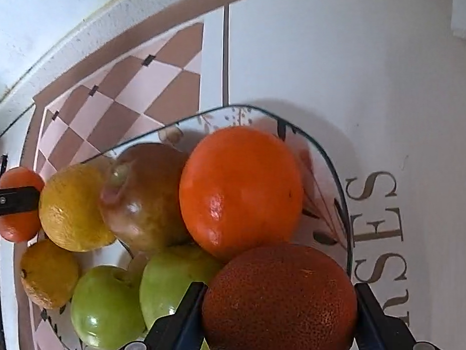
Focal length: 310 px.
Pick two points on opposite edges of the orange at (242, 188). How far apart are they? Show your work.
Physical size ≈ 5.4 cm
Edges: (181, 209), (299, 170)
Size in the image = sqrt((299 - 181)^2 + (209 - 170)^2) = 124 px
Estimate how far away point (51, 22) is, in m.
0.223
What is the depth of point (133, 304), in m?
0.161
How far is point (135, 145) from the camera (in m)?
0.149
